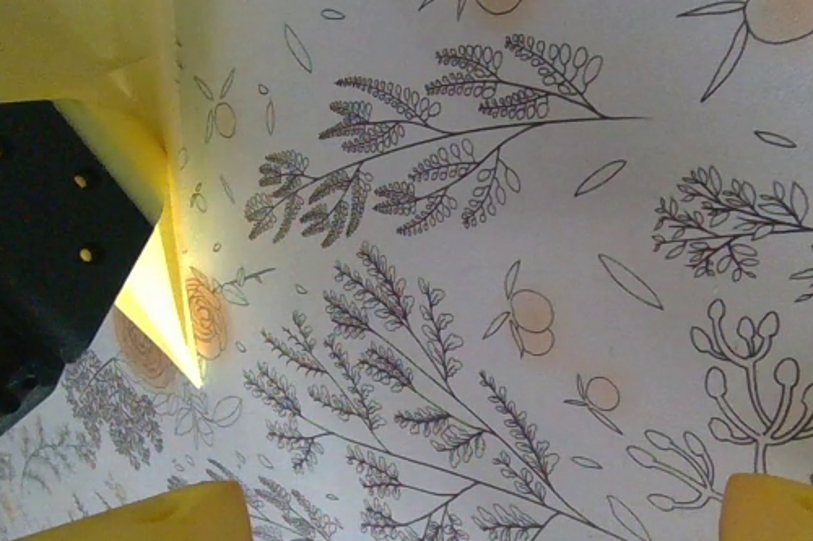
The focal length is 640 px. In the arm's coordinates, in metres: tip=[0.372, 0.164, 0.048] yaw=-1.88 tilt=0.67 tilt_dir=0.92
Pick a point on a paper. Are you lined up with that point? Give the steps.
Paper: pixel (587, 182)
Going straight down, the gripper lands at: (594, 419)
Error right in the picture ≈ -0.002 m
Error up in the picture ≈ 0.045 m
Picture right, in the arm's axes = (cos(yaw), sin(yaw)) = (cos(-1.88), sin(-1.88)) = (-0.304, -0.953)
Picture up, in the arm's axes = (-sin(yaw), cos(yaw)) = (0.953, -0.304)
Move = error right × picture right + error up × picture up = -0.002 × (-0.304, -0.953) + 0.045 × (0.953, -0.304) = (0.043, -0.012) m
New position = tip + move = (0.372, 0.164) + (0.043, -0.012) = (0.415, 0.152) m
Length of the move = √(0.043² + (-0.012)²) = 0.045 m
Lined up (within 0.02 m)? 0.045 ≥ 0.02, so no
